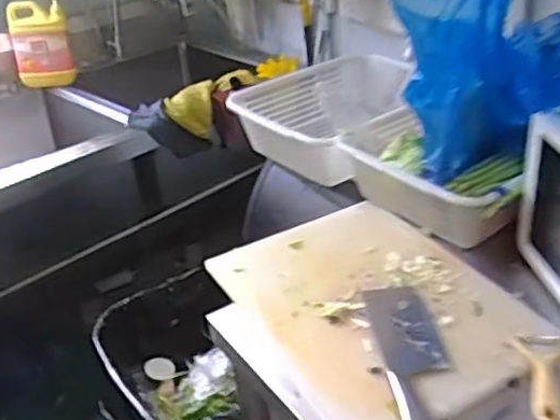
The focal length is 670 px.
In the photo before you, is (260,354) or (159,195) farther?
(159,195)

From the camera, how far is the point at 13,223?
1605 mm

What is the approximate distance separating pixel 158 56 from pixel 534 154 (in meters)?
1.521

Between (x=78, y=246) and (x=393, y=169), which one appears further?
(x=78, y=246)

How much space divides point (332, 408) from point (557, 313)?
1.237 feet

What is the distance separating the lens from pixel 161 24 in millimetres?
2251

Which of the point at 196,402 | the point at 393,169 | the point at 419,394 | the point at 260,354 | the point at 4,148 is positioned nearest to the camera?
the point at 419,394

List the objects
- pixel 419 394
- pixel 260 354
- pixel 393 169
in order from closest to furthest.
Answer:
1. pixel 419 394
2. pixel 260 354
3. pixel 393 169

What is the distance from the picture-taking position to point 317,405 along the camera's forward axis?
2.779 feet

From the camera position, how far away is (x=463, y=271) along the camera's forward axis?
1012mm

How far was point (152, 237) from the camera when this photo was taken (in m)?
2.459

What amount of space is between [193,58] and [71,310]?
3.087ft

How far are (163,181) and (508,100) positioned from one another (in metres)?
1.057

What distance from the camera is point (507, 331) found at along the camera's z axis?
0.902m

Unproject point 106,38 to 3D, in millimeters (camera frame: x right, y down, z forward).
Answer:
(-549, -549, 2183)

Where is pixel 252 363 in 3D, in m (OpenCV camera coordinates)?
(-0.035, 0.210, 0.924)

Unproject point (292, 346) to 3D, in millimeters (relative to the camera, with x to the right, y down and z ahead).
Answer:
(19, 189, 932)

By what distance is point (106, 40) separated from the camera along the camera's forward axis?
2.178m

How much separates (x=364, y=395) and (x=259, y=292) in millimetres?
247

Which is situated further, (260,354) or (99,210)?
(99,210)

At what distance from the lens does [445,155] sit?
108.6 cm

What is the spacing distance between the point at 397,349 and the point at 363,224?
337 mm

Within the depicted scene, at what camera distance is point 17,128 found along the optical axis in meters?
2.044
